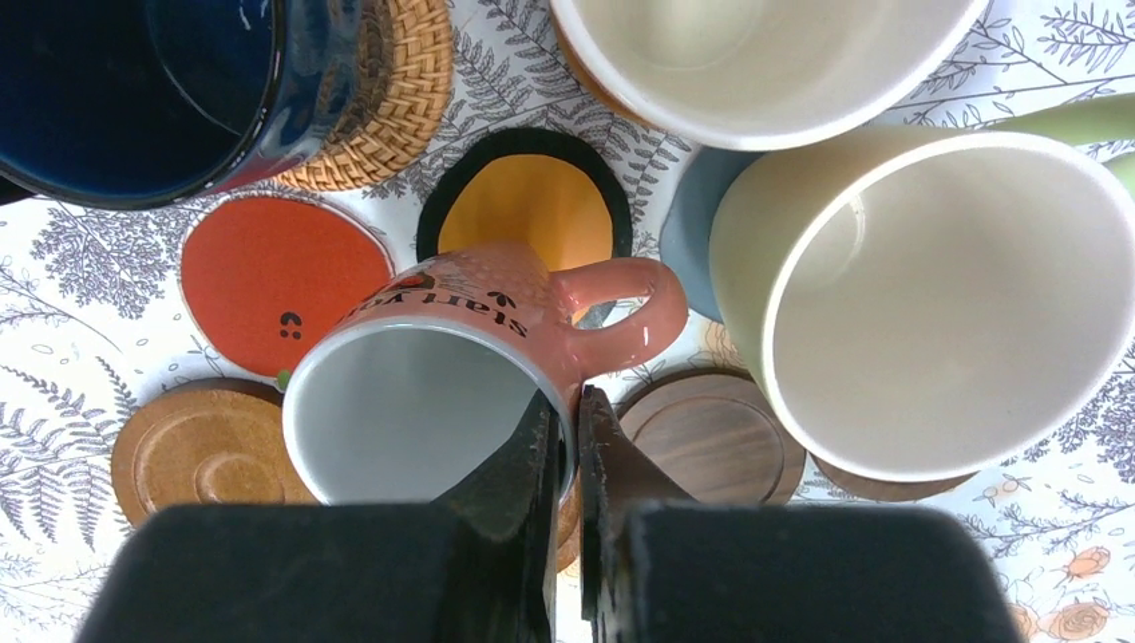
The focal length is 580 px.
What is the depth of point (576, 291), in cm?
16.3
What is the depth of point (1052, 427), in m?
0.134
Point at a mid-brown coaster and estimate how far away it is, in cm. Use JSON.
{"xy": [360, 160], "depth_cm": 21.0}
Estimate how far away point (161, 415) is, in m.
0.243
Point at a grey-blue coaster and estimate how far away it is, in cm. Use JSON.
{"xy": [719, 166], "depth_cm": 21.4}
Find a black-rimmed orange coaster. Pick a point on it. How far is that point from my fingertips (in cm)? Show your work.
Where the fingertips would meet: at (570, 399), depth ≈ 14.9 cm
Black-rimmed orange coaster: at (530, 190), depth ≈ 21.5 cm
Ahead = object depth - fingertip depth = 21.5 - 14.9 = 6.6 cm
Right of the fingertips ≈ -1.5 cm
Down from the fingertips ≈ -6.9 cm
Straight-line distance = √(ahead² + right² + down²) = √(6.6² + (-1.5)² + (-6.9)²) = 9.7 cm
